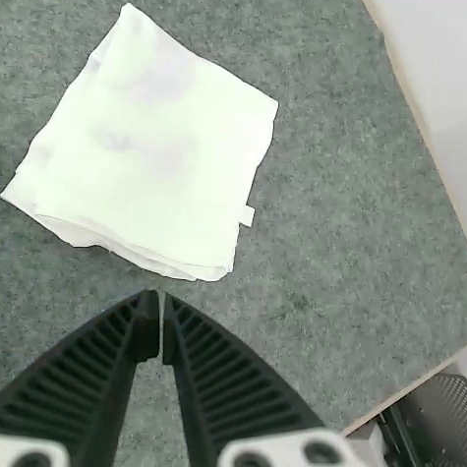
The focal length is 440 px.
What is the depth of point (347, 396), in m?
0.348
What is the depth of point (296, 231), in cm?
35.9
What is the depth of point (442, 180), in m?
0.422
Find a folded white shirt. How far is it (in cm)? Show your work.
Position in the image: (150, 151)
Endpoints: (61, 98), (250, 224)
Size in pixels = √((250 - 61)² + (224 - 98)²) = 227 px
Actual size ≈ 15.9 cm
Depth = focal length · actual size / size in pixels = 440 · 15.9 / 227 = 30.8 cm
